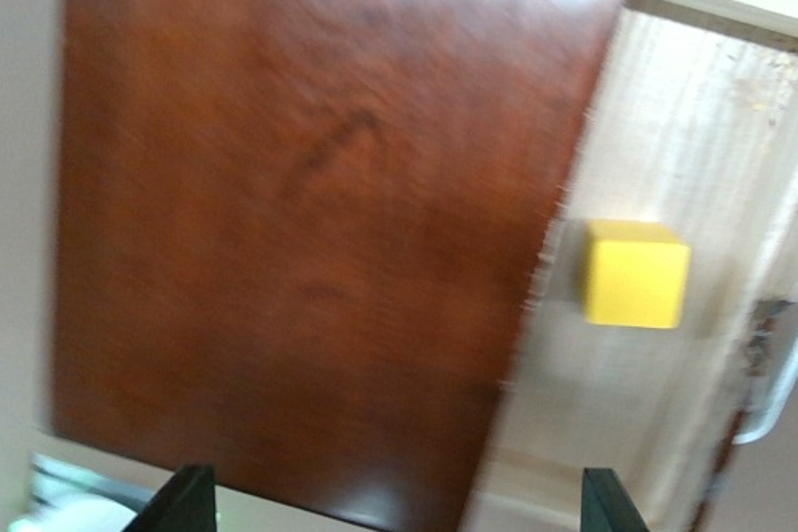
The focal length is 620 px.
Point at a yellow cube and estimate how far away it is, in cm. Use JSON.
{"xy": [638, 262], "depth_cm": 33.4}
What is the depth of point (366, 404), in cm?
33.3
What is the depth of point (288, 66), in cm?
28.9
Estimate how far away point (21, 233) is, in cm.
56.9
